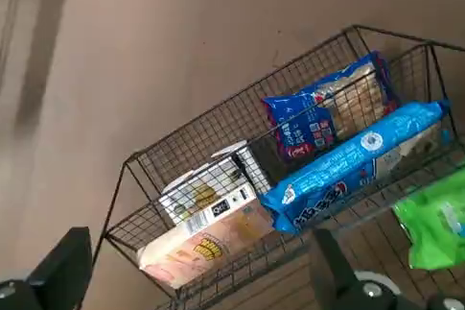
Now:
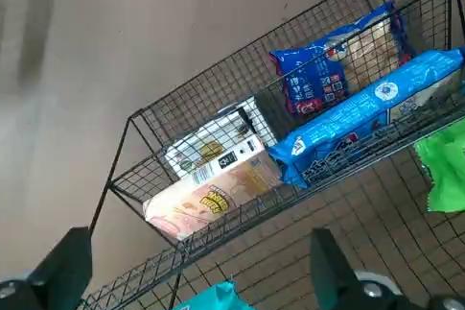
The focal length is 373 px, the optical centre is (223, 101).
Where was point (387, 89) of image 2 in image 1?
[373, 140]
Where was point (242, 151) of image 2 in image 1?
[234, 199]
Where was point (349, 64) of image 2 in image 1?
[336, 109]
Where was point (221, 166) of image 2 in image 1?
[215, 214]
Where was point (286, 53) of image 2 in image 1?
[277, 100]
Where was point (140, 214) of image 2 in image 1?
[134, 262]
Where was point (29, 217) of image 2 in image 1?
[20, 262]
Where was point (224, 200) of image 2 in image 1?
[218, 247]
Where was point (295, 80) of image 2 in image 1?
[286, 125]
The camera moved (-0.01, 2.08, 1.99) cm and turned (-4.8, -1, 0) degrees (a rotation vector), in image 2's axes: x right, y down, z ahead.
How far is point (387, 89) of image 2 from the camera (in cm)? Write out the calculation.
In image 1: (373, 140)
Lens distortion: small
Without the rotation = (373, 140) rotated by (4.8, 1, 0) degrees = (380, 109)
Disparity in y = 109 - 89 = 20 px
Pixels from centre = 109 - 101 = 8 px
Depth = (focal length * move down - pixels from centre * move ahead) / disparity = (373 * 2.08 - 8 * 1.99) / 20 = (775.84 - 15.92) / 20 = 759.92 / 20 = 38.0 cm
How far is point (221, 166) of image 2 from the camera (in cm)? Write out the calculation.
In image 1: (215, 214)
Lens distortion: small
Without the rotation = (215, 214) rotated by (4.8, 1, 0) degrees = (222, 181)
Disparity in y = 181 - 166 = 15 px
Pixels from centre = 181 - 101 = 80 px
Depth = (focal length * move down - pixels from centre * move ahead) / disparity = (373 * 2.08 - 80 * 1.99) / 15 = (775.84 - 159.2) / 15 = 616.64 / 15 = 41.1 cm
